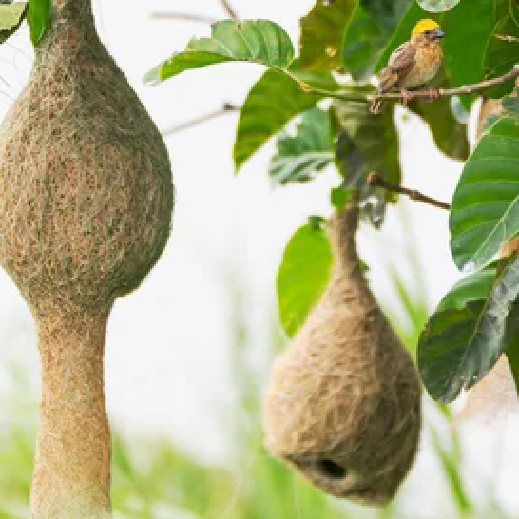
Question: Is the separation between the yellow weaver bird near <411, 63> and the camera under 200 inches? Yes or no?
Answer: yes

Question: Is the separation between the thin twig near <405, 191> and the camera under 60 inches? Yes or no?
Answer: no

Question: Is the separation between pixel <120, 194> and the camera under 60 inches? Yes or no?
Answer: no

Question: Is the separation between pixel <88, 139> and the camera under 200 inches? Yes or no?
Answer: yes

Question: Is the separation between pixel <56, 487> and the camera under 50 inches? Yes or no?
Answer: no

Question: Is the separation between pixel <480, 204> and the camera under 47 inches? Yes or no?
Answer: no

